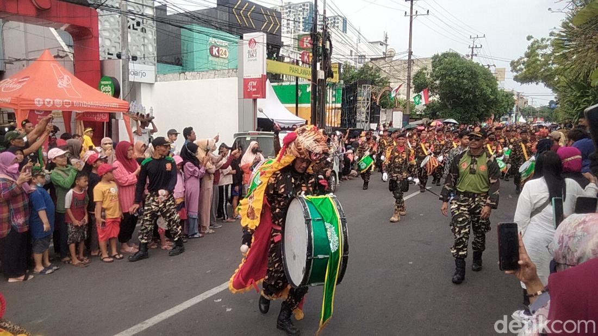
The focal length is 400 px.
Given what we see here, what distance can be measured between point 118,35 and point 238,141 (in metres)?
13.6

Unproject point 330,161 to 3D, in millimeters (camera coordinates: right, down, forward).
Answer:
(729, -152, 9438)

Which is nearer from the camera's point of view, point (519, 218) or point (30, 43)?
point (519, 218)

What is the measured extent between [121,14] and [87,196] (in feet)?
27.6

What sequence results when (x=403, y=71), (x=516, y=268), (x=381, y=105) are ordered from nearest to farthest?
(x=516, y=268) < (x=381, y=105) < (x=403, y=71)

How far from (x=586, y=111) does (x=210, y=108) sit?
56.7 feet

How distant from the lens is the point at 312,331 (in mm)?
3930

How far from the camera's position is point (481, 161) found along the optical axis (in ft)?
17.6

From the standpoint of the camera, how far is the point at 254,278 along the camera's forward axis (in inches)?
164

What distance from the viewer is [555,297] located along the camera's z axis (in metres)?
1.30

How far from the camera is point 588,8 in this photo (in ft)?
10.9

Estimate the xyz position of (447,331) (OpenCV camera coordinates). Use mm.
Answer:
(1437, 1581, 3908)

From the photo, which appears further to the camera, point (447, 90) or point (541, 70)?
point (447, 90)

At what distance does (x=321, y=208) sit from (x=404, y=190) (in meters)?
5.79

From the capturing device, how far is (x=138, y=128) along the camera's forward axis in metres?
12.3

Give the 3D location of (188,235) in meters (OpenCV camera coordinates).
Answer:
(-1.99, 1.21, 7.28)

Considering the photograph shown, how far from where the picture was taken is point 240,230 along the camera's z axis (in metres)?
7.75

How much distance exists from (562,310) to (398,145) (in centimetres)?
833

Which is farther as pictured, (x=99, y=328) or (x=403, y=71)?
(x=403, y=71)

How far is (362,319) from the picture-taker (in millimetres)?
4133

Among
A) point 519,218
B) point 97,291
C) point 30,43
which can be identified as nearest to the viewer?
point 519,218

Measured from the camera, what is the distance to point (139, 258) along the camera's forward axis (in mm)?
6012

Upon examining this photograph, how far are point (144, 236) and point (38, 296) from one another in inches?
62.9
